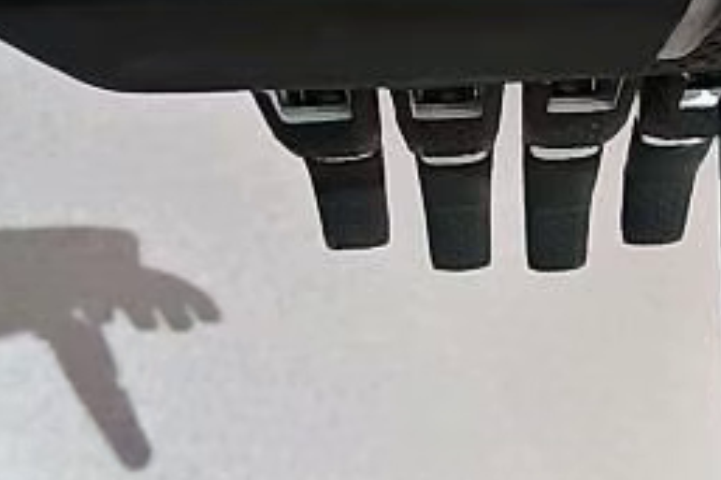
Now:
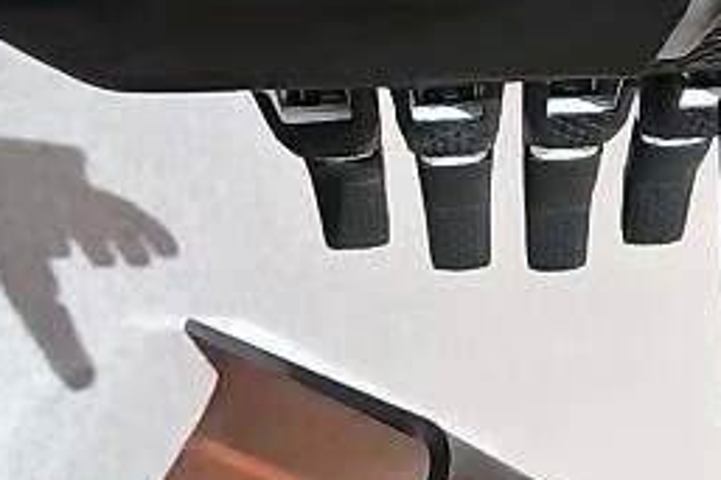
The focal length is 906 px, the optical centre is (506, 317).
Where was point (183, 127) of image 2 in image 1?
[220, 399]
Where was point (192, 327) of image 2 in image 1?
out of view
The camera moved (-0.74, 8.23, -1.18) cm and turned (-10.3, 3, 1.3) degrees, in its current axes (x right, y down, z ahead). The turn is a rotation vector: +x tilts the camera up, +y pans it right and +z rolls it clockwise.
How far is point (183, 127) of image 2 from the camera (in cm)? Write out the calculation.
Same point in image 1: (220, 399)
Lens distortion: small
Corrected for the turn = (220, 399) rotated by (10.3, -3, -1.3) degrees = (167, 243)
Disparity in y = 243 - 127 = 116 px
Pixels from centre = 243 - 317 = -74 px
Depth = (focal length * move down - pixels from centre * move ahead) / disparity = (906 * 8.23 - (-74) * (-1.18)) / 116 = (7456.38 - 87.32) / 116 = 7369.06 / 116 = 63.5 cm
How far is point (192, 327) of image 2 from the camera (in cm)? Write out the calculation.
Same point in image 1: out of view, so can't triangulate
Depth by eye ≈ 63.3 cm
